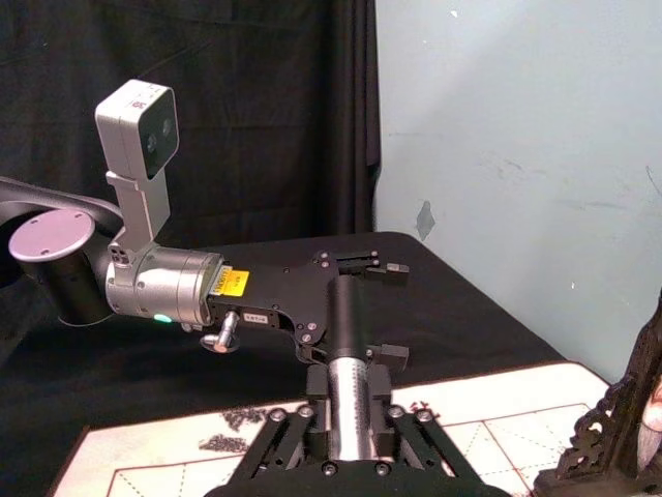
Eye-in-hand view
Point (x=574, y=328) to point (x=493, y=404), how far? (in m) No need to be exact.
0.14 m

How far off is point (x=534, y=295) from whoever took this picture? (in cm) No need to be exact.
49 cm

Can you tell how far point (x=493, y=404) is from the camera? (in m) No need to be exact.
0.38 m

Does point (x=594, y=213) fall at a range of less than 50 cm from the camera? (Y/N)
Y

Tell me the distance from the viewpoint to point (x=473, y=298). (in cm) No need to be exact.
56 cm

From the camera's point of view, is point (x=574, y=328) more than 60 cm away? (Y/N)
N

